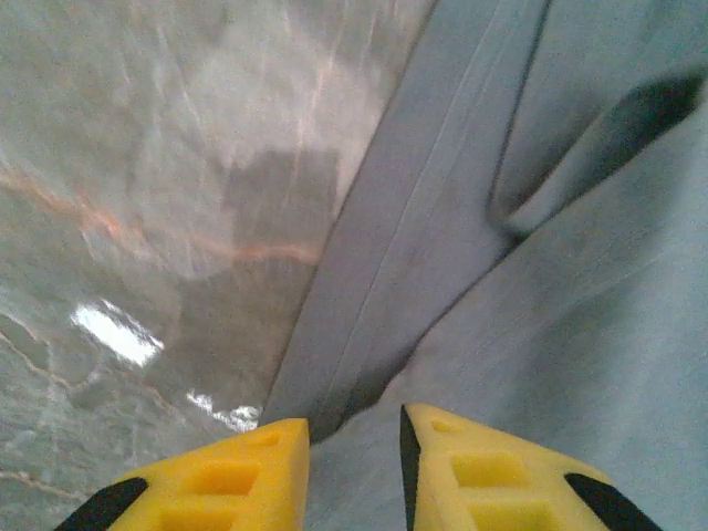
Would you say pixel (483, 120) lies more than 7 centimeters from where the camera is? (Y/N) Y
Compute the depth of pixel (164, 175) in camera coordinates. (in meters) 0.105 meters
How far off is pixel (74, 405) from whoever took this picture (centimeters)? 11.1 centimeters
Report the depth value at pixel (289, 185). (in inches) 4.3 inches
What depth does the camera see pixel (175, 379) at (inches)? 4.5 inches
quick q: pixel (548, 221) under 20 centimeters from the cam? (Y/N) Y
